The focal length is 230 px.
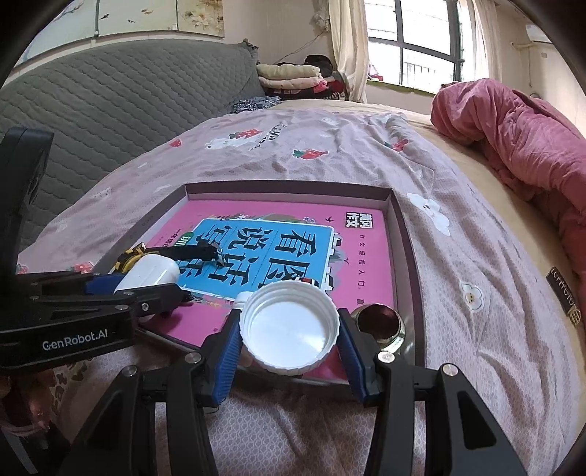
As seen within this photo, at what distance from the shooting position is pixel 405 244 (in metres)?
0.18

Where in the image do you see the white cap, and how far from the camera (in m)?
(289, 323), 0.114 m

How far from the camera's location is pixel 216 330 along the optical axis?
6.20 inches

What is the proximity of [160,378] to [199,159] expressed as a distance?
0.52m

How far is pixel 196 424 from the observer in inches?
1.74

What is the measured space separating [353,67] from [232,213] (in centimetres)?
251.6

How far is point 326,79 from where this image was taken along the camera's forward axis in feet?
5.55

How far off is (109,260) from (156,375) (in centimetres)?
21.4

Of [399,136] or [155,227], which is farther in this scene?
[399,136]

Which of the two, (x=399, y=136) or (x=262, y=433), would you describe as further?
(x=399, y=136)

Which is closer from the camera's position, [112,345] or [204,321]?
[112,345]

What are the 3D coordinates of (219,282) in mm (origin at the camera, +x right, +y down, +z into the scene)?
(-63, 24, 194)

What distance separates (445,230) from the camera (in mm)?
246

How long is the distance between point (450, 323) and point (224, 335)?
0.17 m

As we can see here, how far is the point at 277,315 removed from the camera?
11.8cm

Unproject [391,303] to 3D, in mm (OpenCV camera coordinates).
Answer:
(79, 37, 161)

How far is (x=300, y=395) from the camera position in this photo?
0.415ft

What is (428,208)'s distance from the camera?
286mm
